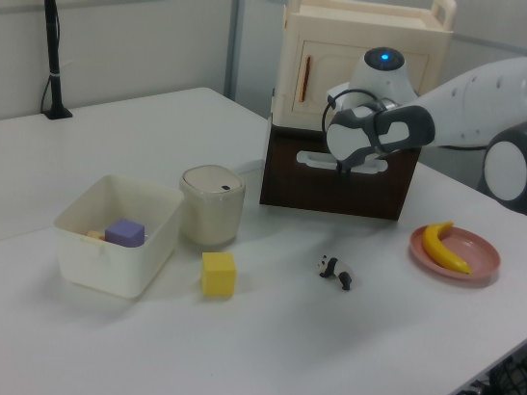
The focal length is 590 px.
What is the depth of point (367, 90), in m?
1.038
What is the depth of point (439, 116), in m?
0.820
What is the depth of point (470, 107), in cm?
77.0
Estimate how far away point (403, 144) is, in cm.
88.1
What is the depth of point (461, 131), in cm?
80.5
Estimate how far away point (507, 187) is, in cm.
65.3
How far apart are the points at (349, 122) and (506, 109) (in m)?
0.295
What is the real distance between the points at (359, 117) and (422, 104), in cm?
15.2
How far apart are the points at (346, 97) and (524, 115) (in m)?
0.448
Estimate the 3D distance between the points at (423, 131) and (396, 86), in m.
0.199
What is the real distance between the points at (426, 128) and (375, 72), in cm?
21.4
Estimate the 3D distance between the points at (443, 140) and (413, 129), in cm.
4.4
